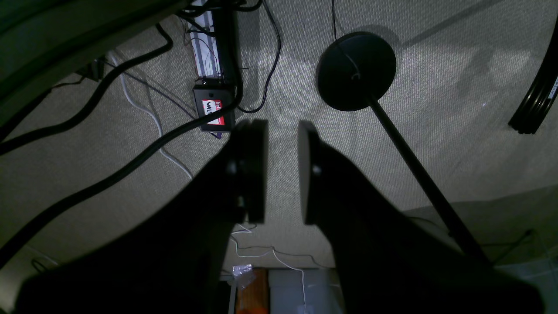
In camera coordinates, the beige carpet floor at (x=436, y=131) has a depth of 65 cm.
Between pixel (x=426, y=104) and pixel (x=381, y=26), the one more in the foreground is pixel (x=381, y=26).
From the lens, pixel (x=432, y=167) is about 74 cm away.
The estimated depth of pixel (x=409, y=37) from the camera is 50 cm.
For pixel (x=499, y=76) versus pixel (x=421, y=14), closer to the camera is pixel (x=421, y=14).
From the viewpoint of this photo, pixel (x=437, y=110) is 61 cm away.
